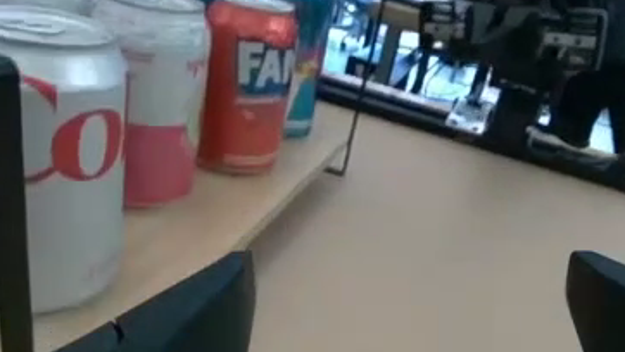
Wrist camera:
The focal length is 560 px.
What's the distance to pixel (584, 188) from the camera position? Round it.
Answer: 68 cm
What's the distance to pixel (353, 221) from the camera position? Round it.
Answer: 49 cm
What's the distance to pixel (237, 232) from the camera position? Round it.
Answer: 35 cm
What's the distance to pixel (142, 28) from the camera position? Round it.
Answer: 30 cm
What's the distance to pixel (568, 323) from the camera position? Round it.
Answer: 41 cm
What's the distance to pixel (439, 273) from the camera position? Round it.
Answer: 44 cm
